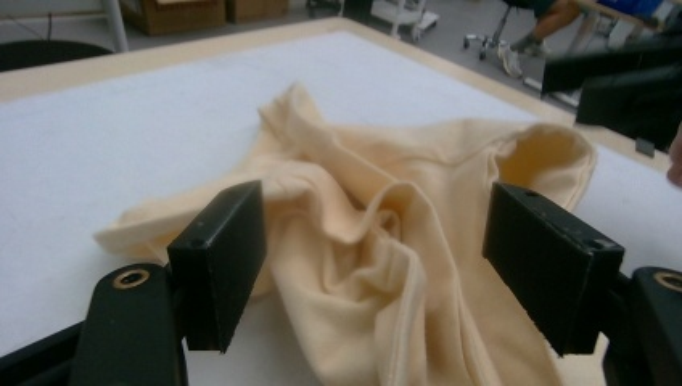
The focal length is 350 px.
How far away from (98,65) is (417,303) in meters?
0.37

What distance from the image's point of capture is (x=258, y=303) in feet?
0.56

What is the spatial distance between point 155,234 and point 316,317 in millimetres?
86

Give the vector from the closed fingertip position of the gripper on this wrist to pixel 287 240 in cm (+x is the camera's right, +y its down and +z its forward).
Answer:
(-3.4, 1.3, 4.3)

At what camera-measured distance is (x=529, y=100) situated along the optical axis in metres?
0.48

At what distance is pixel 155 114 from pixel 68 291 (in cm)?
15.5

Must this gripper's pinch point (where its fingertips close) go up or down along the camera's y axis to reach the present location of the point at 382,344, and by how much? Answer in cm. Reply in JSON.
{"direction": "down", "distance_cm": 3.8}

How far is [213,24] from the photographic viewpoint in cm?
217.2

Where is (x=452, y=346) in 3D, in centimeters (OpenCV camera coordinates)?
(4.0, 5.6, 12.6)

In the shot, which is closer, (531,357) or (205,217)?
(205,217)

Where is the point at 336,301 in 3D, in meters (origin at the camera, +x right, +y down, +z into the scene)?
(-0.002, 0.041, 0.132)

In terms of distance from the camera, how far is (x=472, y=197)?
0.17 m

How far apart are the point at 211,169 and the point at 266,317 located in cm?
11.4

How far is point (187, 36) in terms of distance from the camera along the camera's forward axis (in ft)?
6.60

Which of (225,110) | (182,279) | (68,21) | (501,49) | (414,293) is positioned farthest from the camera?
(501,49)

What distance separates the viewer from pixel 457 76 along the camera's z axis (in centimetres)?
49.6

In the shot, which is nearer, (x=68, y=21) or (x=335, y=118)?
(x=335, y=118)

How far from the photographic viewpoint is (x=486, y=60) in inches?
106.54

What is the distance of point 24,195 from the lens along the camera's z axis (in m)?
0.19

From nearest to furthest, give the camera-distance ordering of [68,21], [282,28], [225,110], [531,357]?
[531,357]
[225,110]
[282,28]
[68,21]

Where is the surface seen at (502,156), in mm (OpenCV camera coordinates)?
(84, -19, 182)

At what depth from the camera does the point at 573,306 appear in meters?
0.07

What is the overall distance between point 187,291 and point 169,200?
124 millimetres

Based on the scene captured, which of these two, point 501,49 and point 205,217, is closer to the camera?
point 205,217

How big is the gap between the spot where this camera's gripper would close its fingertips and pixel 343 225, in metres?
0.05

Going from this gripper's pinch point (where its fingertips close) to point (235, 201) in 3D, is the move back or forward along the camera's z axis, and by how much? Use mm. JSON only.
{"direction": "back", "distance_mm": 32}

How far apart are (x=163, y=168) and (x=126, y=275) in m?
0.18
